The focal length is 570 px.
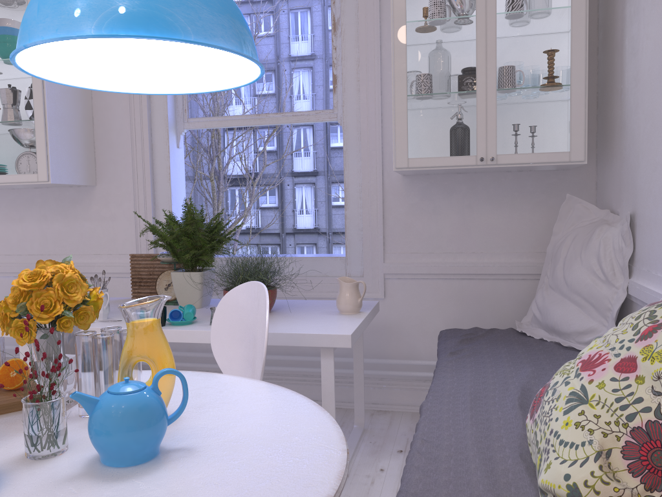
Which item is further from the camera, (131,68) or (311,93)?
(311,93)

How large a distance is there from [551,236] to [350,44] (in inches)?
56.1

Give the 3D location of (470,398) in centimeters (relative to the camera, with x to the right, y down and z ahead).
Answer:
(42, 46, 174)

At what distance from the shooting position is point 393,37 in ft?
8.39

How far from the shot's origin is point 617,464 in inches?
37.8

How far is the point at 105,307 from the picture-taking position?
8.02 ft

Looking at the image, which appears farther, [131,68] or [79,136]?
[79,136]

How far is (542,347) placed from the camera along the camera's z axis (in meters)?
2.36

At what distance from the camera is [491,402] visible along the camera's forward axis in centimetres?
172

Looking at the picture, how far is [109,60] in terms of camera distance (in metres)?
1.56

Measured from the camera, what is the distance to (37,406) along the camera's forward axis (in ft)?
3.42

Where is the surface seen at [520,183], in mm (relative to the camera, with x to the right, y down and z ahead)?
(944, -324, 2862)

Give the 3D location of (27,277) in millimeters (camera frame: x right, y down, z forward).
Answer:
(-648, 61, 1225)

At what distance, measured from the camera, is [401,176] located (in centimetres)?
299

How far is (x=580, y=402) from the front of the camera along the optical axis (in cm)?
106

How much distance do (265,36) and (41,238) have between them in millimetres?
1814

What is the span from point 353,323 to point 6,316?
50.5 inches

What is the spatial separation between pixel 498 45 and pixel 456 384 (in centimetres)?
147

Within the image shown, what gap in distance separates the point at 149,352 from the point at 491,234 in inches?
82.8

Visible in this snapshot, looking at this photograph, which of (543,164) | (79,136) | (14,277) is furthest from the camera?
(14,277)

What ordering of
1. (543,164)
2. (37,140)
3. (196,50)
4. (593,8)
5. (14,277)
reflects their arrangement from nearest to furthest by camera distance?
(196,50) < (543,164) < (593,8) < (37,140) < (14,277)

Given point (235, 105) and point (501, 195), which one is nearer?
point (501, 195)

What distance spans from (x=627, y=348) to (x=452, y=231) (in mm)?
1907
